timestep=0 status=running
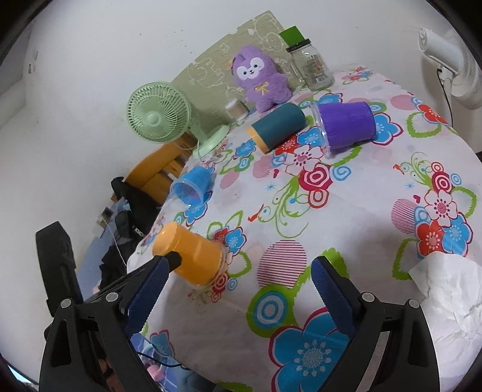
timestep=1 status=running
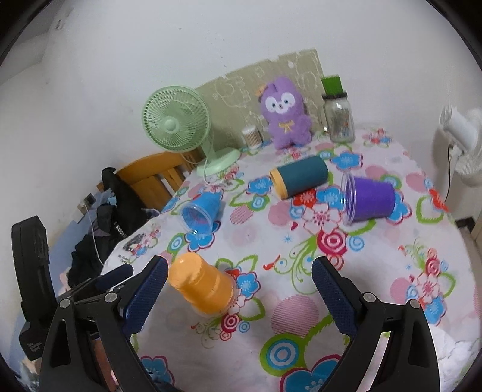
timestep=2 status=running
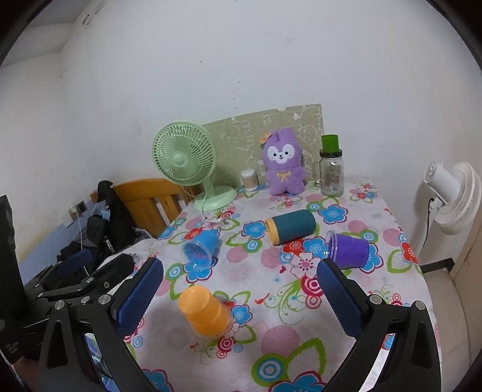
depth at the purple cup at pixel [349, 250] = 27.2 cm
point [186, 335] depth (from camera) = 25.9 cm
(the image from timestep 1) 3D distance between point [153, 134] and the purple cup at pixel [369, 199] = 57.6 cm
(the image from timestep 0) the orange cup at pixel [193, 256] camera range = 21.0 cm
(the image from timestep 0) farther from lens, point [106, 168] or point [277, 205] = point [106, 168]
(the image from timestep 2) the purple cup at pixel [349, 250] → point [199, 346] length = 30.0 cm
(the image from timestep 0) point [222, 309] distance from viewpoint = 19.2 cm
